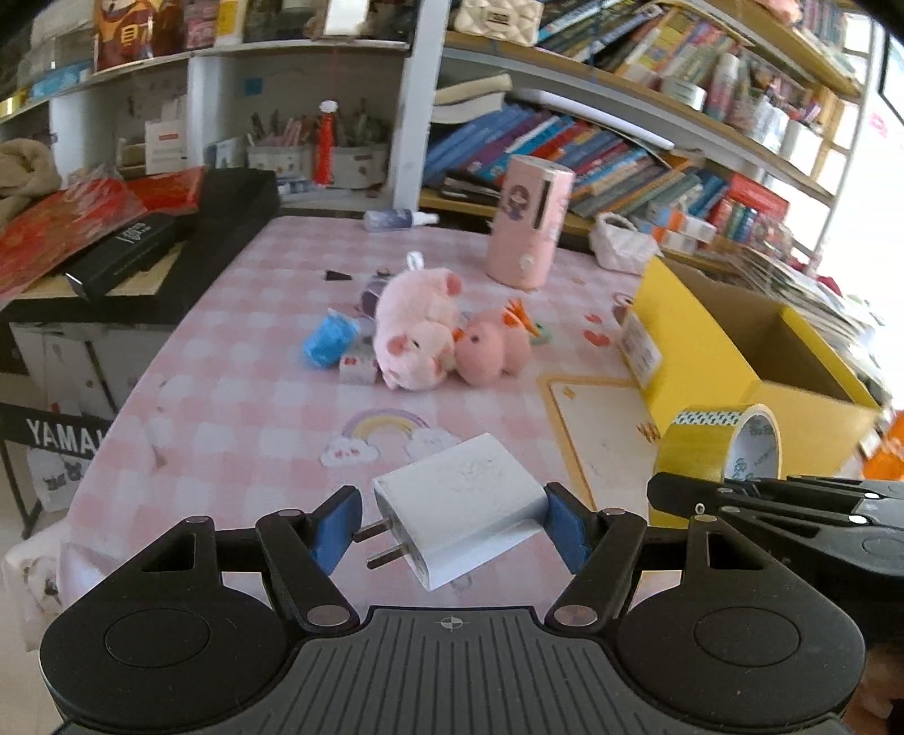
Which is nearer to bumping into the bottom border of the picture: the white charger or the blue packet at pixel (x=328, y=342)?
the white charger
If paint floods the photo upward from the bottom, does the white charger stay clear of it longer than the blue packet at pixel (x=328, y=342)?
no
